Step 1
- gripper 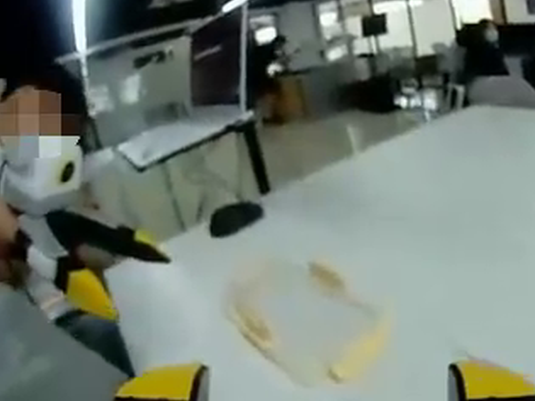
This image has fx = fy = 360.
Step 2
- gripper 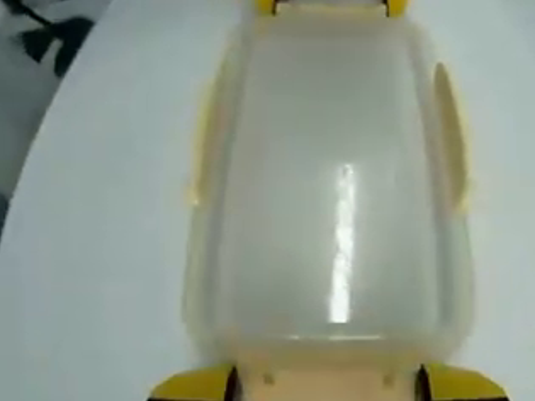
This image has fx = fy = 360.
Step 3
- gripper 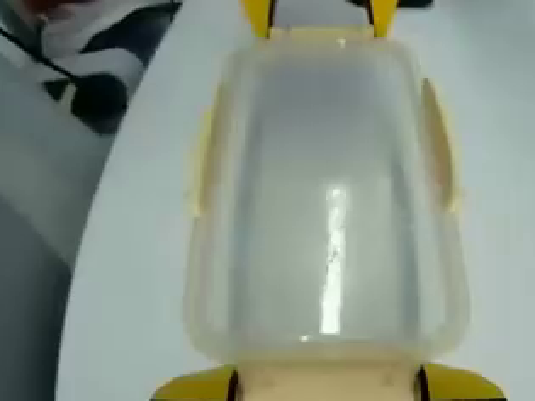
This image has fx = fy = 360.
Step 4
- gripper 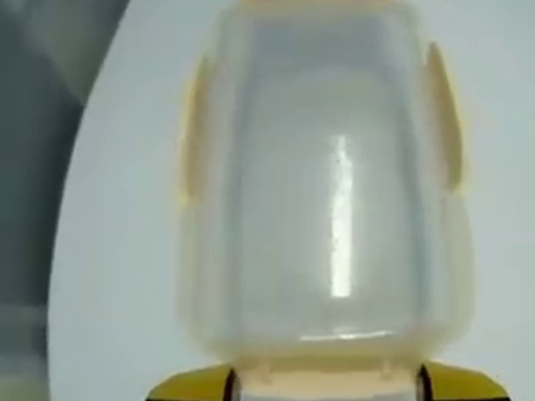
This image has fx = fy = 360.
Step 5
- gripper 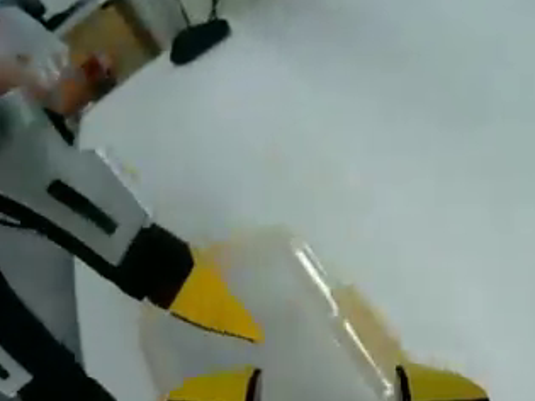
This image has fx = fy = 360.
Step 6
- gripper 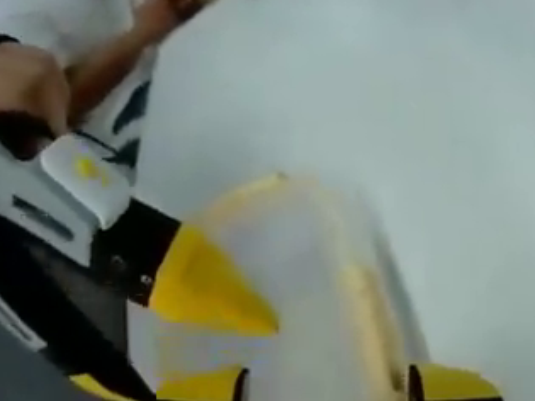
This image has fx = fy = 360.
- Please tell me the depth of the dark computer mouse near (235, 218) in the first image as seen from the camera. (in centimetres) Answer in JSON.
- {"estimate_cm": 60.4}
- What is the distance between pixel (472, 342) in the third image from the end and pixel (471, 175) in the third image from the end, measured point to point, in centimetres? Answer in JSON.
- {"estimate_cm": 10.1}
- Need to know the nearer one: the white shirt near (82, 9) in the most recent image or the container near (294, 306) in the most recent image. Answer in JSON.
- {"estimate": "container"}
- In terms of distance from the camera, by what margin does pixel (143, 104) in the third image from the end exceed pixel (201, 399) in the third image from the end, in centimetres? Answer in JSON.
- {"estimate_cm": 17.3}
